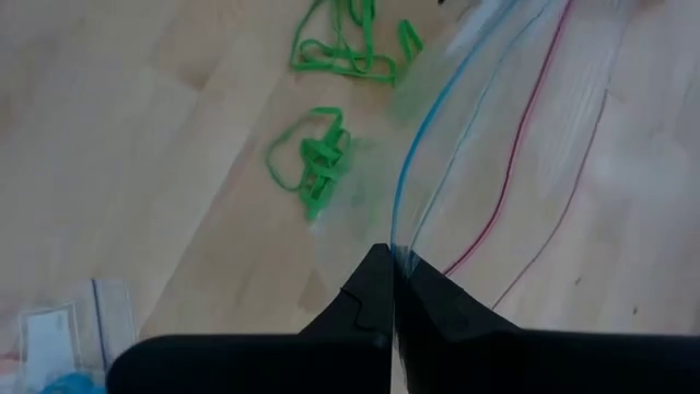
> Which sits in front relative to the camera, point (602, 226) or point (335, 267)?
point (335, 267)
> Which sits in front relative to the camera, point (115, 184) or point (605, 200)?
point (115, 184)
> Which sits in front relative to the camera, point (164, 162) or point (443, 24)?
point (164, 162)
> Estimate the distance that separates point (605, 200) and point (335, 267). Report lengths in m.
Somewhere around 0.267 m.
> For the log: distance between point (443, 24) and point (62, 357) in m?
Around 0.366 m.
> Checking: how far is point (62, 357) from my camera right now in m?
0.211 m or so.
